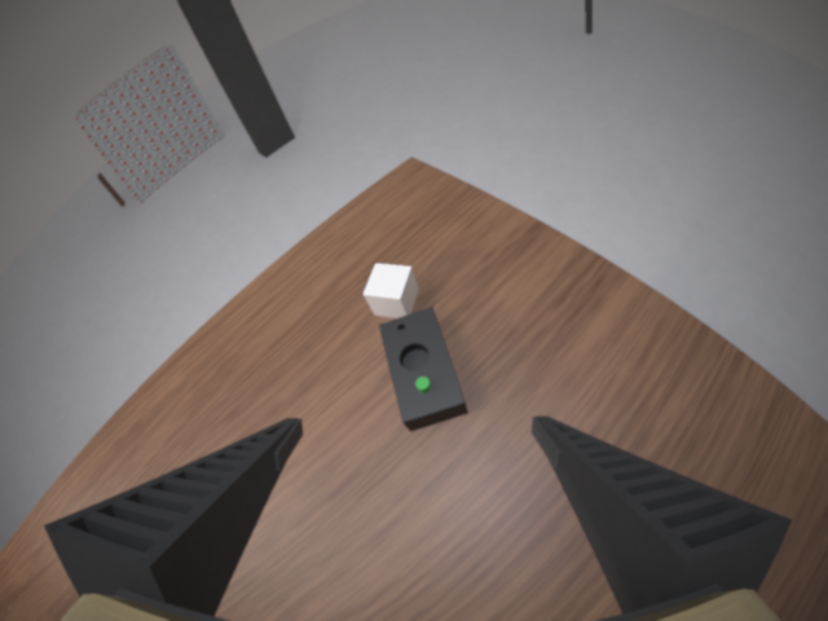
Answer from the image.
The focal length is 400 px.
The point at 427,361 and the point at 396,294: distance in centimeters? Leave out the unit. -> 5.3
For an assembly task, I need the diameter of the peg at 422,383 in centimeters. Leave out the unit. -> 0.8
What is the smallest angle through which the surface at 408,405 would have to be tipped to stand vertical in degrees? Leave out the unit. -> 90
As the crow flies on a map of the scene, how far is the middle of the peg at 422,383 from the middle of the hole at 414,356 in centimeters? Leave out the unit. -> 2.3
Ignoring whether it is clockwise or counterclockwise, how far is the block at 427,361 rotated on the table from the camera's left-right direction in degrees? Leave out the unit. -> 76
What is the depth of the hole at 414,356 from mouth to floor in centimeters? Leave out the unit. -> 1.0
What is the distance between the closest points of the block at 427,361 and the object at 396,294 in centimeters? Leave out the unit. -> 1.0
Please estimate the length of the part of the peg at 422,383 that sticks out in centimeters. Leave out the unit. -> 0.7
